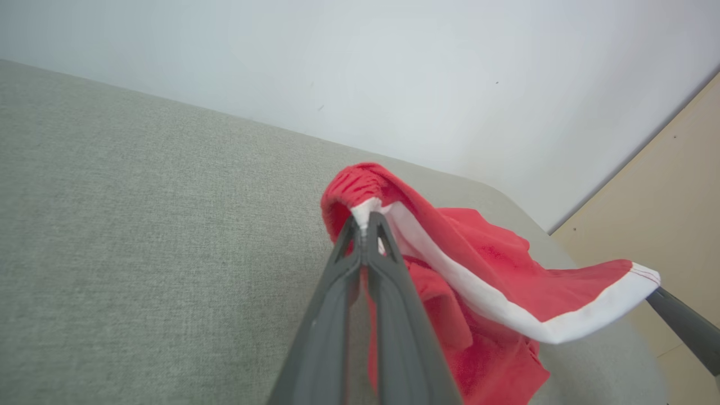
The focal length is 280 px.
How far is point (57, 162) to point (635, 160)?
(A) 79.9 cm
(B) 157.6 cm
(C) 40.5 cm
(D) 20.6 cm
-> B
Work out how far point (366, 80) is from the camera's viewpoint.
(A) 29.2 cm
(B) 8.4 cm
(C) 15.7 cm
(D) 54.5 cm
-> D
Estimate the distance from the camera to point (273, 157).
(A) 30.5 cm
(B) 85.8 cm
(C) 51.2 cm
-> A
What's the distance from my viewpoint to point (151, 318)?
(A) 13.9 cm
(B) 27.4 cm
-> A
